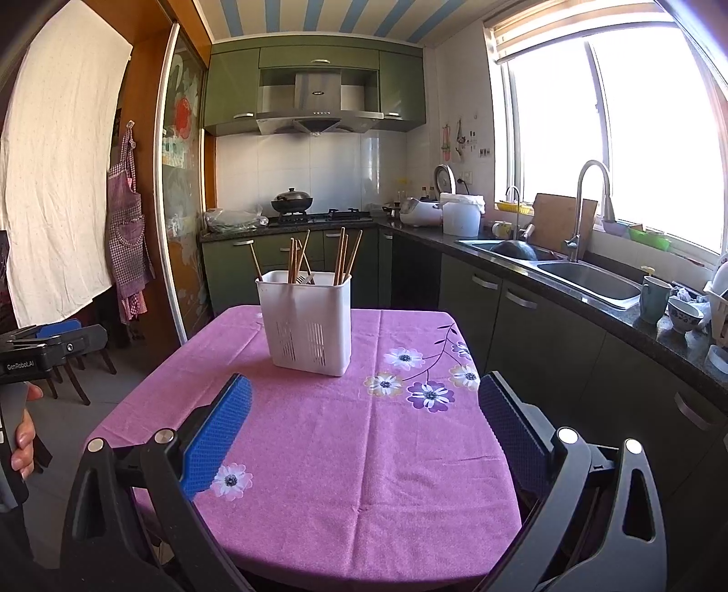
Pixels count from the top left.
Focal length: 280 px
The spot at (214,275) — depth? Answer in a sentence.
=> The spot at (214,275) appears at a camera distance of 179.5 cm.
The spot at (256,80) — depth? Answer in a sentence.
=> The spot at (256,80) appears at a camera distance of 149.8 cm.
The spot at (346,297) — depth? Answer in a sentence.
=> The spot at (346,297) appears at a camera distance of 41.1 cm.
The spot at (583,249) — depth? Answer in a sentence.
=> The spot at (583,249) appears at a camera distance of 88.9 cm.
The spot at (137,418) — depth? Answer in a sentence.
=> The spot at (137,418) appears at a camera distance of 30.3 cm.
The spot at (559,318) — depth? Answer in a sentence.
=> The spot at (559,318) appears at a camera distance of 59.0 cm.
